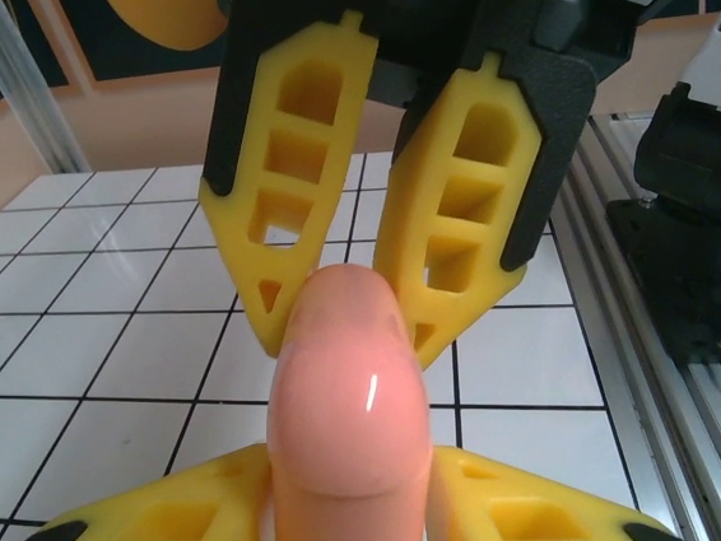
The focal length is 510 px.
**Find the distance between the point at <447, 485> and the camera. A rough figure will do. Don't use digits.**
Three inches

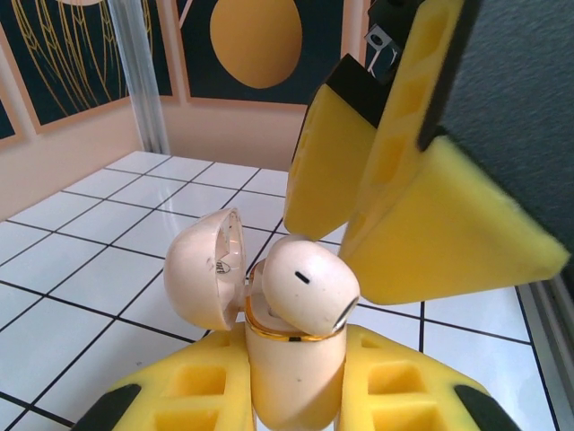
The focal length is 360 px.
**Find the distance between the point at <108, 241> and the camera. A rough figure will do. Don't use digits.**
Nineteen inches

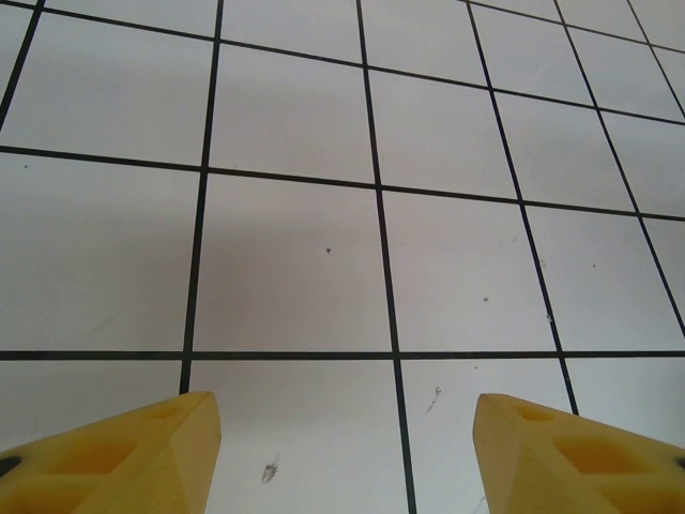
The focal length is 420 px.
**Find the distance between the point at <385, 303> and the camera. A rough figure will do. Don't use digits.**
Nine inches

